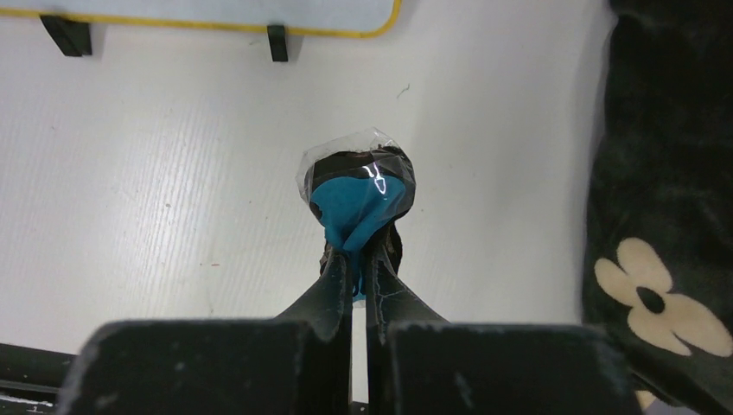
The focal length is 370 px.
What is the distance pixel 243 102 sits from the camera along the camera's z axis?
32.2 centimetres

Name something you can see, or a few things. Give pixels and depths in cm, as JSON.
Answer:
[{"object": "blue wad", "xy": [357, 197], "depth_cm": 12.1}]

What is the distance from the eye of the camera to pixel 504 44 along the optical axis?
13.82 inches

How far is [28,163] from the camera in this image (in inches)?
11.93

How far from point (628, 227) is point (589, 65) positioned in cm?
16.9

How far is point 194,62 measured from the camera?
311mm

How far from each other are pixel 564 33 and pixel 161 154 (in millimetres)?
390

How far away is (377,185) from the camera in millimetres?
119

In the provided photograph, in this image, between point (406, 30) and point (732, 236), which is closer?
point (732, 236)

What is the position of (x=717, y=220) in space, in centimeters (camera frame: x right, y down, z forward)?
(23.1, 0.8, 24.2)

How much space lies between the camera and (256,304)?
34.8cm

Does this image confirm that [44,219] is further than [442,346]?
Yes

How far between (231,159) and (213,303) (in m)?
0.13

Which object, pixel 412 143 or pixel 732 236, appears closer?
pixel 732 236

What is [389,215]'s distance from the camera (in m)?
0.12

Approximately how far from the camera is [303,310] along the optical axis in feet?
0.27

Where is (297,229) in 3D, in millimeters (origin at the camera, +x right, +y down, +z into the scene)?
(-62, 19, 345)

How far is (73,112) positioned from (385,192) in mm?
315
